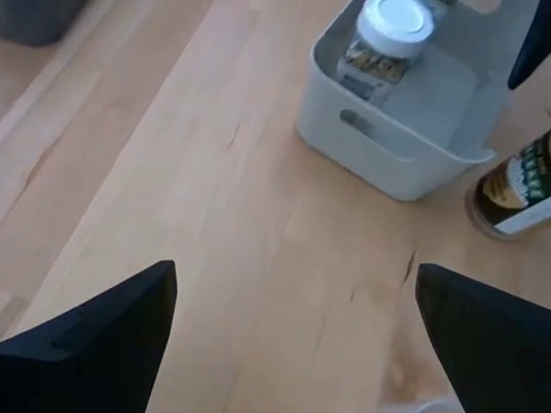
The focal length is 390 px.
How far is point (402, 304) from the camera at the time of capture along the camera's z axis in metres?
0.289

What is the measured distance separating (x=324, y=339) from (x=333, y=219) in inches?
3.58

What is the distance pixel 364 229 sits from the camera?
0.307m

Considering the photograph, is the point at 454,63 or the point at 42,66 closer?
the point at 42,66

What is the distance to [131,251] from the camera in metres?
0.267

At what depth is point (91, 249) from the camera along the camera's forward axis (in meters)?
0.262

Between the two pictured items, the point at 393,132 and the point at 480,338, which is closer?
the point at 480,338

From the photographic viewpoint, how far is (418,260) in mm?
305

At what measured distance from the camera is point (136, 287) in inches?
3.30

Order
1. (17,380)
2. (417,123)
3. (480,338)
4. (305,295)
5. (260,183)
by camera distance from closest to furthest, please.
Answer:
(17,380)
(480,338)
(305,295)
(260,183)
(417,123)

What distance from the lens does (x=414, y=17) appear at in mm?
243

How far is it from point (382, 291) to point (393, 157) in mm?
98

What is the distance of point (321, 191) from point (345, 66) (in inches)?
3.82

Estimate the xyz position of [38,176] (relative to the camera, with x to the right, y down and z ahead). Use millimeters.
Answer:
(-176, -22, 274)

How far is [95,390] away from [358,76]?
24.8 cm

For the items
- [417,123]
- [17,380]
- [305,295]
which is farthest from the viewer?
[417,123]

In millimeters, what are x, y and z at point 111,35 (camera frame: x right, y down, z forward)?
(-146, -152, 335)

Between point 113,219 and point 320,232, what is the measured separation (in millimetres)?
155

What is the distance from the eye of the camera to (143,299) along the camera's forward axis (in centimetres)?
8.0

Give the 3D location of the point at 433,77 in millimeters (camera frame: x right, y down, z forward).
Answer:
(151, -123, 381)

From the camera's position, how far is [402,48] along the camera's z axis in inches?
9.34

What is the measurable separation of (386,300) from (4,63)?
35.9cm

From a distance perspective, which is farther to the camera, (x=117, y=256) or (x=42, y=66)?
(x=42, y=66)
